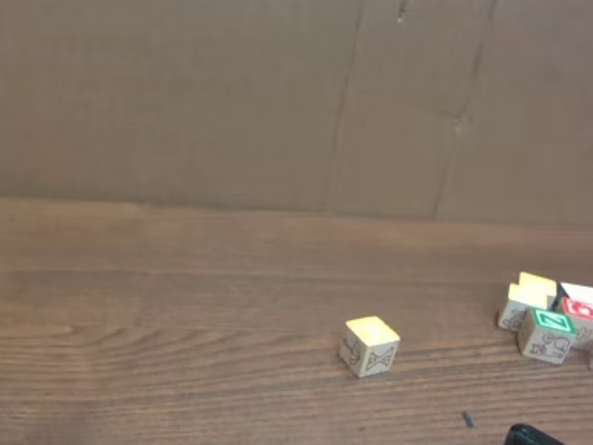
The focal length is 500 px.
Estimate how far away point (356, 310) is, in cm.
44.8
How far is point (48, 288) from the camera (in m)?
0.440
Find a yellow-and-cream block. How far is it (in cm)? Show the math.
Position in the image: (370, 344)
Edge pixels: (361, 376), (376, 317)
Span in the image = sqrt((376 - 361)^2 + (376 - 317)^2) = 61 px
Physical span: about 4.6 cm
Distance from the camera = focal length * physical span / span in the image = 500 * 4.6 / 61 = 37.7 cm
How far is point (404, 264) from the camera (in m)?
0.531
